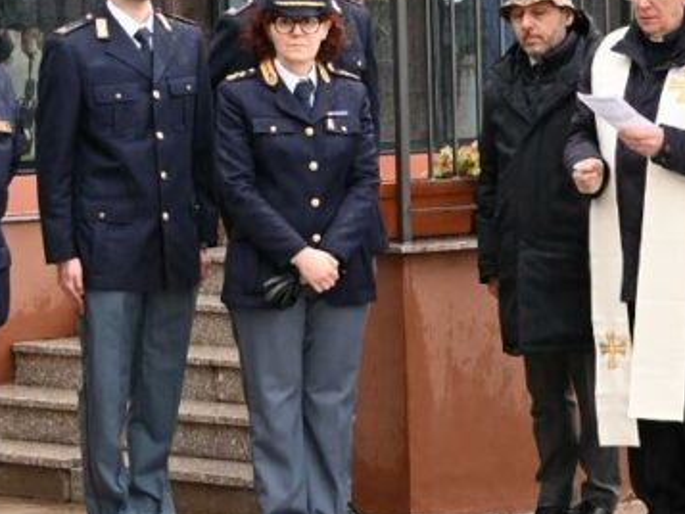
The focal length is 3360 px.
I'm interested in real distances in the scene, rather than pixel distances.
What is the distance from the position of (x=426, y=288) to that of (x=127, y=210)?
1226 millimetres

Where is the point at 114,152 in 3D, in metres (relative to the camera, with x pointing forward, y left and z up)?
(9.84, 0.67, 0.31)

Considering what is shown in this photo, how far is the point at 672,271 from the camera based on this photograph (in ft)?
31.7

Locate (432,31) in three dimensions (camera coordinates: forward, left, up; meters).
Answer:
(10.85, -0.29, 0.73)

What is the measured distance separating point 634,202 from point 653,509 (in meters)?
0.90

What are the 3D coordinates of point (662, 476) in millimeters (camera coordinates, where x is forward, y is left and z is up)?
(9813, -935, -641)

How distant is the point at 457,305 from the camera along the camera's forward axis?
10.7 meters

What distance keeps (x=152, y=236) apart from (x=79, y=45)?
23.7 inches

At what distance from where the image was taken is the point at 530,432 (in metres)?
10.9

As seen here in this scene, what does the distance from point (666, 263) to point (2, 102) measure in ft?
6.42

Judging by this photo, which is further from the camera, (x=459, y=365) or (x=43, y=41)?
(x=43, y=41)

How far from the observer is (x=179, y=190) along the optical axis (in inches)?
390

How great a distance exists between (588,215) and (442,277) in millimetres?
836

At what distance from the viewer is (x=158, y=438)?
9.94 m

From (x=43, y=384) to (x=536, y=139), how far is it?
2.87 meters

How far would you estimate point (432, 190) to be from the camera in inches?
426

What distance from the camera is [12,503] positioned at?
11.6m

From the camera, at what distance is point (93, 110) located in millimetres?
9850

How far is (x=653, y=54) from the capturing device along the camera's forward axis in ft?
31.8

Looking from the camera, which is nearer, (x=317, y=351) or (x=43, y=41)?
(x=317, y=351)
